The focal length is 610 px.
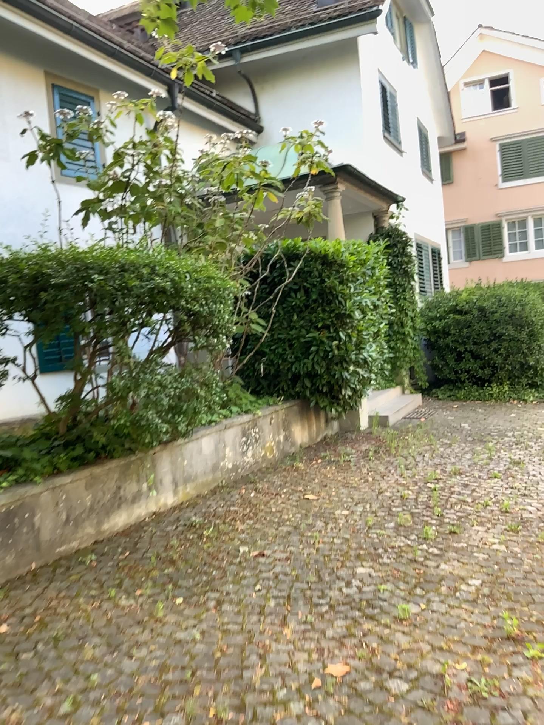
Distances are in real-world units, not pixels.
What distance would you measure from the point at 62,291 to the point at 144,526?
5.78ft

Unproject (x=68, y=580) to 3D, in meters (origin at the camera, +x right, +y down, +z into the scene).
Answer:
(-1.13, 1.26, 3.37)

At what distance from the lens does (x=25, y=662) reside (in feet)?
8.22

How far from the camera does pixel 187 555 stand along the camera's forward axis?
3.72 metres

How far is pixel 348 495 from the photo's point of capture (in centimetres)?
489

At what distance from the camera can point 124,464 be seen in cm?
443

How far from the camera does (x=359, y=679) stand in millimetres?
2328

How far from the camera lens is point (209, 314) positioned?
175 inches

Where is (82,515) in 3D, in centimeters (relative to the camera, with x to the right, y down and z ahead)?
(-125, 107, 403)

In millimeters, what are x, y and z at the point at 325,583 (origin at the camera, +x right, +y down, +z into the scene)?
(296, 1229, 3252)

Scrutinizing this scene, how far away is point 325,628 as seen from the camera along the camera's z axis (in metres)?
2.73

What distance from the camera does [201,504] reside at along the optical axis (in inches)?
188

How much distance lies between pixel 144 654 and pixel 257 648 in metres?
0.48

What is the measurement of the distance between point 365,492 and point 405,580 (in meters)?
1.69

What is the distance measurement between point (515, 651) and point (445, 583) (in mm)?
714

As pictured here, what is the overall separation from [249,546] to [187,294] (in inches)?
67.5

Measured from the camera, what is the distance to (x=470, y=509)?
14.5 feet
